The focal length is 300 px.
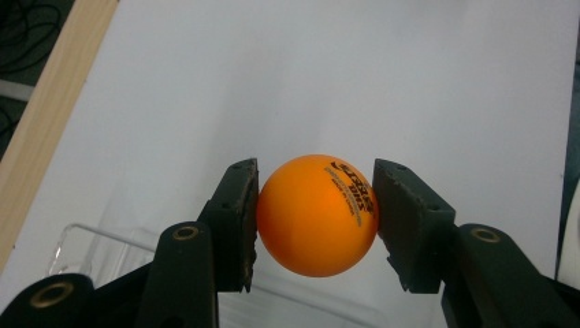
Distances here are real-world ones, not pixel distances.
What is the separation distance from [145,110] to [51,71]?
0.196 metres

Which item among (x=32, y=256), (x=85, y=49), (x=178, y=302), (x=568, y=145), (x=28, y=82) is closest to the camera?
(x=178, y=302)

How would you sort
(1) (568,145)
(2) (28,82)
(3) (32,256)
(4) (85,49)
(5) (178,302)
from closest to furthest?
(5) (178,302)
(1) (568,145)
(3) (32,256)
(4) (85,49)
(2) (28,82)

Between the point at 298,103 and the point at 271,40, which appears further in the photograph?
the point at 271,40

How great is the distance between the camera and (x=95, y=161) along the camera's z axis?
1.112 ft

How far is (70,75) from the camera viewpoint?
400 mm

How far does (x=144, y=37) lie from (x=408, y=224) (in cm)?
39.9

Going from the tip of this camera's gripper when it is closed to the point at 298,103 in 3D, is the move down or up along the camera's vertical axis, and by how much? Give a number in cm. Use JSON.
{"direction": "up", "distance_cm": 7.1}

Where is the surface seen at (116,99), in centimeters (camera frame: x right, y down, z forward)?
(-20.8, -7.8, 35.4)

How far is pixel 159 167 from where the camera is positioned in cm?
32.1

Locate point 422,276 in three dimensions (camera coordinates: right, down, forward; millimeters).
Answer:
(33, 28, 75)

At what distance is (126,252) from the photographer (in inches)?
11.87

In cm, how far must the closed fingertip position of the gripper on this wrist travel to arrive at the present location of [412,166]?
19.1

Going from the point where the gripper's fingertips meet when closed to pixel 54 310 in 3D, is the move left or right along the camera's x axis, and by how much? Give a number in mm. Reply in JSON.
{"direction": "left", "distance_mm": 49}

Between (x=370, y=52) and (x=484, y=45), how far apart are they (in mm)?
108

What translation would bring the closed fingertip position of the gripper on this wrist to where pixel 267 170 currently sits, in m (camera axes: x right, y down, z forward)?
(-0.032, -0.002, 0.184)

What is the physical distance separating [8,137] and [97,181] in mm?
1290

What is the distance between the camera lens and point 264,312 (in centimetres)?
26.6

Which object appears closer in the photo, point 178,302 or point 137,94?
point 178,302

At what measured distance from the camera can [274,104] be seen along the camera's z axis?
31.3 centimetres

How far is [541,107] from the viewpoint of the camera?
0.869 ft

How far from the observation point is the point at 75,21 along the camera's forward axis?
42.4 centimetres

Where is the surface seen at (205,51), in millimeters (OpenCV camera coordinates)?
(-98, -132, 345)

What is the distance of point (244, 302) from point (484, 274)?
0.252 metres

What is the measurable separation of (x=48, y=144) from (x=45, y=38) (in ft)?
4.394

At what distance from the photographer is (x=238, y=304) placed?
0.889 ft

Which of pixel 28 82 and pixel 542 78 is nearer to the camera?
pixel 542 78
